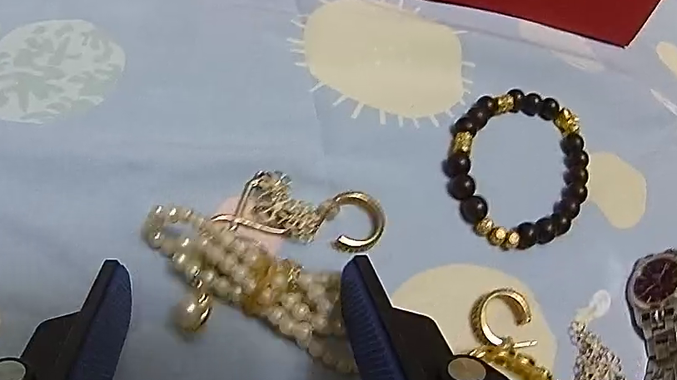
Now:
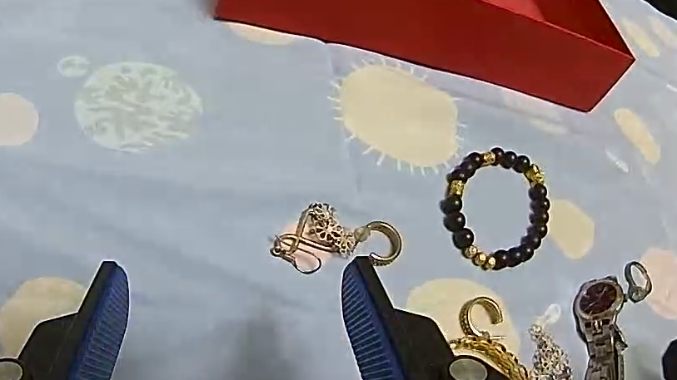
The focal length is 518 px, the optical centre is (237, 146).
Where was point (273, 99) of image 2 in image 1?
[215, 46]
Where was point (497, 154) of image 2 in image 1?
[516, 97]
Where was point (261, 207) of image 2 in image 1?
[188, 181]
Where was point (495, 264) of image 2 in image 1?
[518, 241]
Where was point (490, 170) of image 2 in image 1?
[508, 119]
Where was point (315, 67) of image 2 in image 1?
[272, 6]
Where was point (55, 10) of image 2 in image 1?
out of view
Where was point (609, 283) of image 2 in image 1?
[671, 259]
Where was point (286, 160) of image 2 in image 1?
[226, 120]
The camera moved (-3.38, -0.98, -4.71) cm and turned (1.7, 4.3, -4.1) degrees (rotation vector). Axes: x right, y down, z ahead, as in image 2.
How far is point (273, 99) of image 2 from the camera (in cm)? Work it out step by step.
Same point in image 1: (215, 46)
Lens distortion: small
With the camera's turn undone = (215, 46) rotated by (-1.7, -4.3, 4.1) degrees = (183, 59)
Disparity in x = 183 - 273 = -90 px
Pixels from centre = 183 - 237 = -54 px
Depth = (focal length · move right - pixels from centre · move ahead) / disparity = (518 · (-3.38) - (-54) · (-4.71)) / (-90) = (-1750.84 - 254.34) / (-90) = -2005.18 / (-90) = 22.3 cm
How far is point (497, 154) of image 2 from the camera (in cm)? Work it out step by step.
Same point in image 1: (516, 97)
Lens distortion: too large to triangulate
Estimated depth ≈ 22.6 cm
